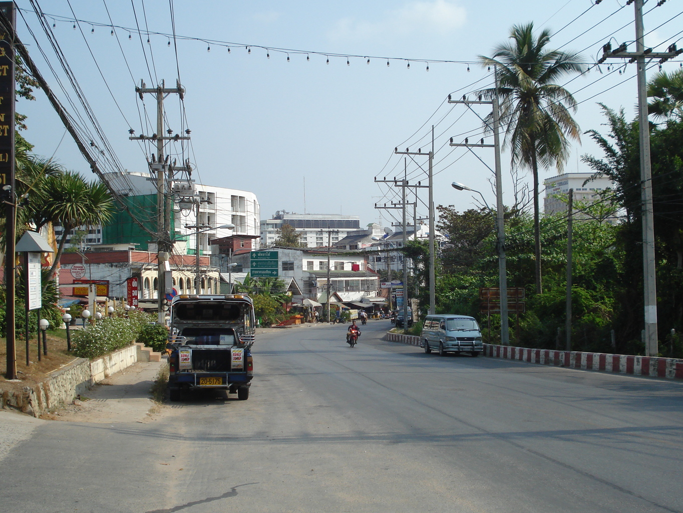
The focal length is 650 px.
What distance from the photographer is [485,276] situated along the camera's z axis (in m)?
46.2

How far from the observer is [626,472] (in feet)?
23.5

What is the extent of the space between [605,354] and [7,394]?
59.5 ft

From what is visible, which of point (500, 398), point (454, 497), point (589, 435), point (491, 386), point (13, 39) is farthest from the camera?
point (491, 386)

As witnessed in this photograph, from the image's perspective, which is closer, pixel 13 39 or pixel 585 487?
pixel 585 487

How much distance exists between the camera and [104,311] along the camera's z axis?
3178 centimetres

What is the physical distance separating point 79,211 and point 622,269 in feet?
72.0

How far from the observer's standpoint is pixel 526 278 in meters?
42.1

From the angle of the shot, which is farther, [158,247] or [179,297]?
[158,247]

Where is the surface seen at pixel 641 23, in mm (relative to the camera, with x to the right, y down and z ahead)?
(9496, -7349, 20330)

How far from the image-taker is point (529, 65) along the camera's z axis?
105 ft

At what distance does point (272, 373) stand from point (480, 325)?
877 inches

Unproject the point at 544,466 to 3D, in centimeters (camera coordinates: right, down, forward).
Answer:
(233, 241, 751)

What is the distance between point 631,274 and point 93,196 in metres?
20.7

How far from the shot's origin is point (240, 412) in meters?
13.0

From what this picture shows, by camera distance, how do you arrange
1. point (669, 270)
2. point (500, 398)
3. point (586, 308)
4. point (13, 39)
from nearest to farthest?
point (13, 39)
point (500, 398)
point (669, 270)
point (586, 308)

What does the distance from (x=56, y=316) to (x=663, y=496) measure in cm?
1764

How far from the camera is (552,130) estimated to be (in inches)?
1235

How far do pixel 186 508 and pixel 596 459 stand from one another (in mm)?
4786

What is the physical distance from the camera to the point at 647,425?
10.0m

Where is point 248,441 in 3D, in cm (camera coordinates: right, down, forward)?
(-141, 278, 985)

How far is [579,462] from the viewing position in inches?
301

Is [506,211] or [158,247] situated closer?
[158,247]
